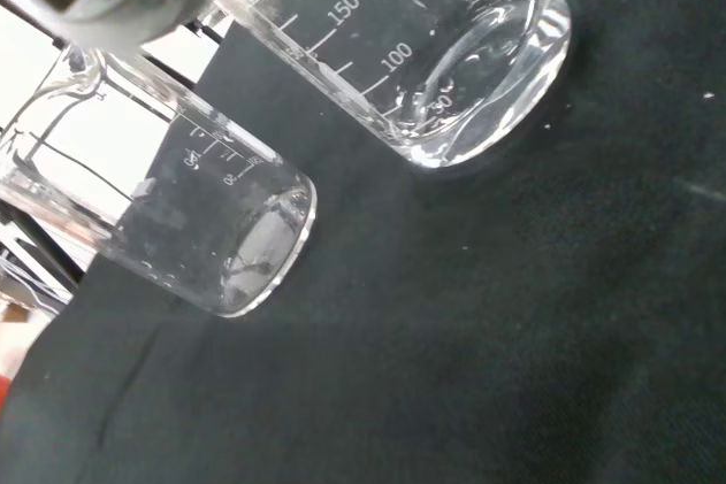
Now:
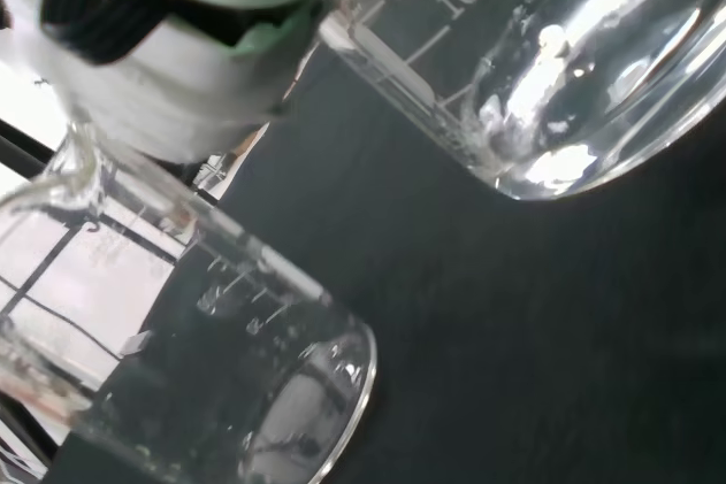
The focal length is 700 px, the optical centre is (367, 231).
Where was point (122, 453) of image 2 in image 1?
[133, 266]
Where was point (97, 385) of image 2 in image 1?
[114, 221]
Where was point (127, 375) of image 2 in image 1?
[136, 212]
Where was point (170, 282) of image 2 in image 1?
[166, 141]
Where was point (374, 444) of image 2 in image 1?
[313, 266]
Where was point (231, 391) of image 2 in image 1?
[210, 226]
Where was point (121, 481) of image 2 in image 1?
[136, 294]
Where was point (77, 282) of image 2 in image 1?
[94, 145]
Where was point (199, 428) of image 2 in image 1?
[188, 251]
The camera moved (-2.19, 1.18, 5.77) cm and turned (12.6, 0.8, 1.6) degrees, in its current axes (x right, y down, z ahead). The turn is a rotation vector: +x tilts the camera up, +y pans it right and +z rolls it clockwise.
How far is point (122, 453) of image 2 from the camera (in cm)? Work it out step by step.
Same point in image 1: (133, 266)
Lens distortion: small
Corrected for the turn = (133, 266) rotated by (-12.6, -0.8, -1.6) degrees = (116, 432)
Disparity in y = 432 - 453 = -21 px
Pixels from centre = 432 - 231 = 201 px
Depth = (focal length × move down - pixels from centre × move ahead) / disparity = (700 × 1.18 - 201 × 5.77) / (-21) = (826 - 1159.77) / (-21) = -333.77 / (-21) = 15.9 cm
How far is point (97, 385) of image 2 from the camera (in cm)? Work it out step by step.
Same point in image 1: (114, 221)
Lens distortion: small
Corrected for the turn = (114, 221) rotated by (-12.6, -0.8, -1.6) degrees = (99, 385)
Disparity in x = 99 - 97 = 2 px, too small to triangulate
Depth by eye ≈ 15.7 cm
